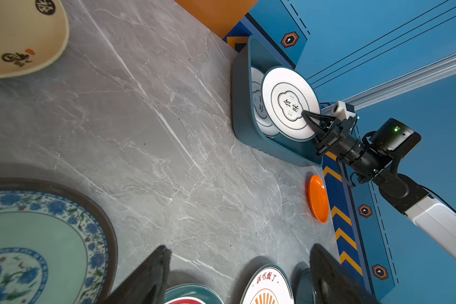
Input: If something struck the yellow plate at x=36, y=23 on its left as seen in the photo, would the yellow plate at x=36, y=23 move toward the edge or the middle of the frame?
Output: the middle
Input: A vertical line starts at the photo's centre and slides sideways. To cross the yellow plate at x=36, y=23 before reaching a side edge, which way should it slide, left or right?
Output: left
